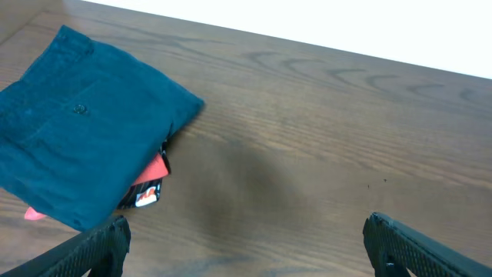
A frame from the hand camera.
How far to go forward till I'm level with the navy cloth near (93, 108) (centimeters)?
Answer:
25.5 cm
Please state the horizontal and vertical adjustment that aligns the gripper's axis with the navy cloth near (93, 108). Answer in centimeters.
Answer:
21.3 cm to the left, 4.0 cm down
